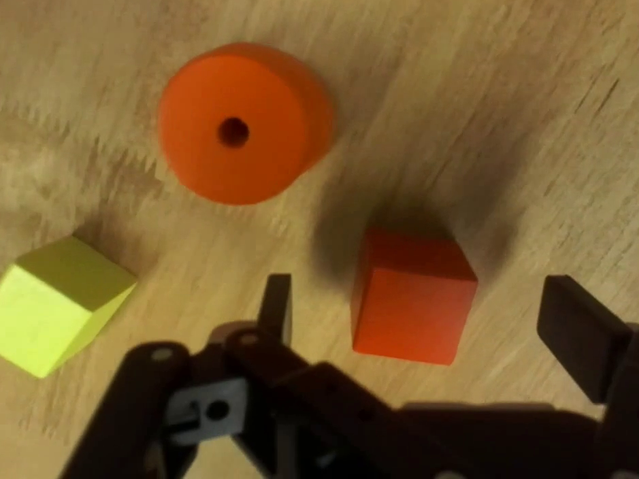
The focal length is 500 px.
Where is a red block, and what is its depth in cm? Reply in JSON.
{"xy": [413, 316], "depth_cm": 14.8}
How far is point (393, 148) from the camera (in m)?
0.160
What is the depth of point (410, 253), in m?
0.155
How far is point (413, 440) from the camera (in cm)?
7.6
